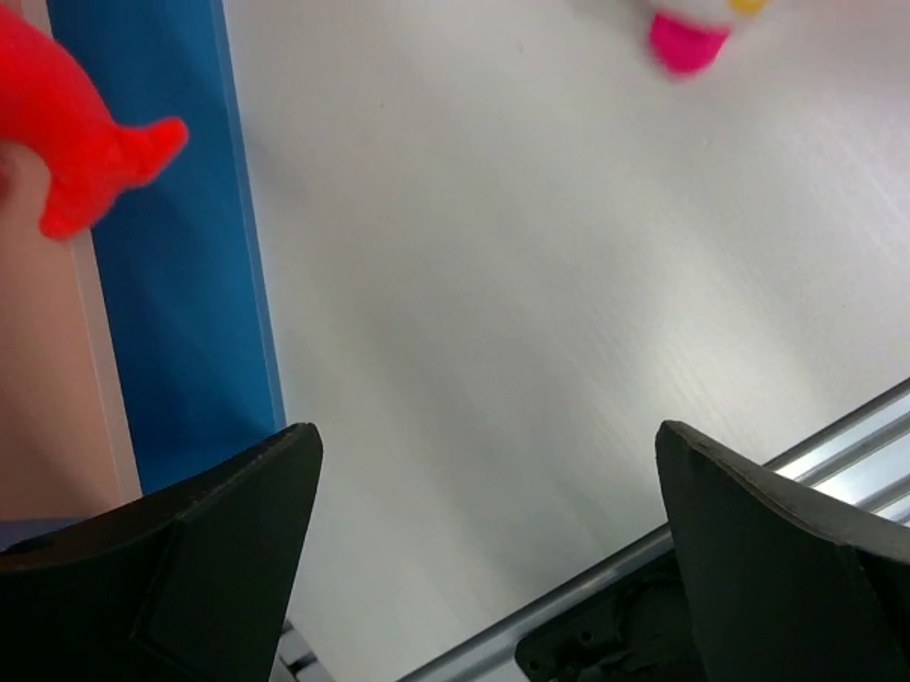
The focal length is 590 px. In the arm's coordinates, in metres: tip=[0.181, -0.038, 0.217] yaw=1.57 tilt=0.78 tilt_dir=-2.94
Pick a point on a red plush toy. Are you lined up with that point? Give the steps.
Red plush toy: at (49, 109)
Where the gripper would land if lowered straight down: (558, 356)
Offset right in the picture ≈ -0.164 m
Offset up in the picture ≈ 0.103 m
Picture right, in the arm's axes = (cos(yaw), sin(yaw)) = (cos(1.57), sin(1.57)) = (0.001, 1.000)
Picture up, in the arm's axes = (-sin(yaw), cos(yaw)) = (-1.000, 0.001)
Move = offset right × picture right + offset up × picture up = -0.164 × (0.001, 1.000) + 0.103 × (-1.000, 0.001) = (-0.103, -0.164) m
Goal = tip + move = (0.181, -0.038) + (-0.103, -0.164) = (0.078, -0.202) m
Length of the move = √((-0.103)² + (-0.164)²) = 0.194 m
Lined up (within 0.02 m)? 0.194 ≥ 0.02, so no
